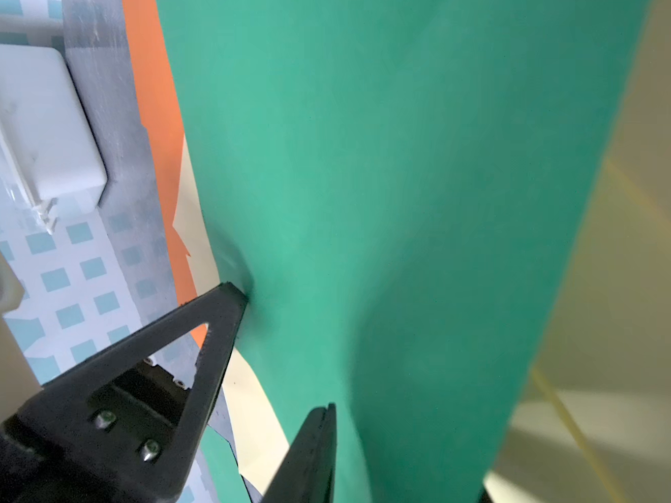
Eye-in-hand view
Query: Is the green paper located at (398, 83) less than 150 mm from where the fingers end? (yes/no)
Result: yes
